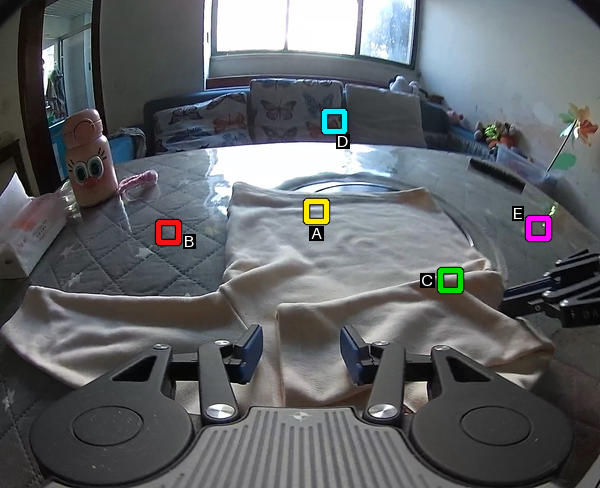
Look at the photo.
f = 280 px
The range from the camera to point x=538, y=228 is 371 millimetres.
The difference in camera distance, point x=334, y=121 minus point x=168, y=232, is 1388 millimetres.
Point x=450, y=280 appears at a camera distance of 220 millimetres.
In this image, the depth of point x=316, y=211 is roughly 344 millimetres.
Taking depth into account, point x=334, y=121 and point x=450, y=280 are 1756 millimetres apart.
